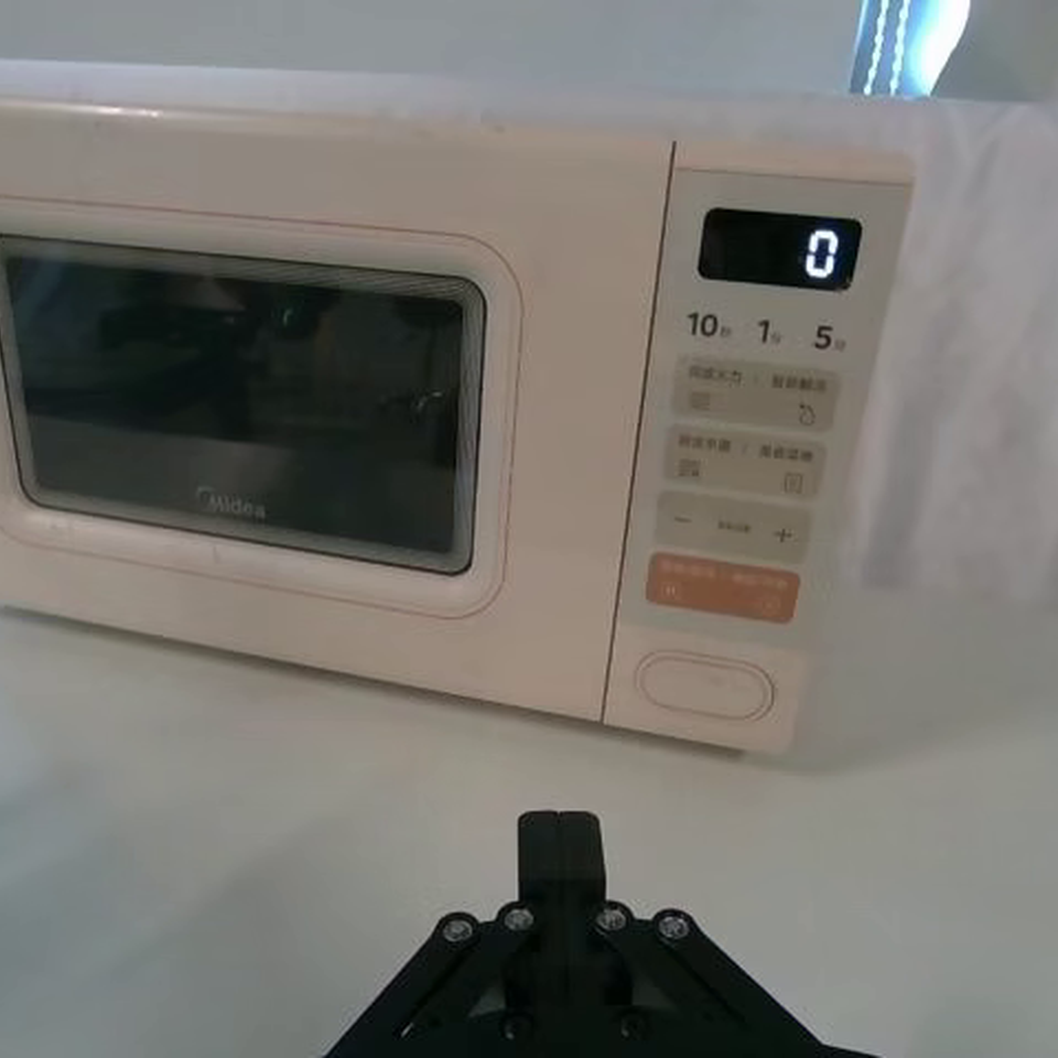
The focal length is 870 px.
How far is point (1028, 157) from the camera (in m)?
0.53
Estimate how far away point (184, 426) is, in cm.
38.0
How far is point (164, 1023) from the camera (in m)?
0.25
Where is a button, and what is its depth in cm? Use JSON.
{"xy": [675, 682], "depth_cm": 36.3}
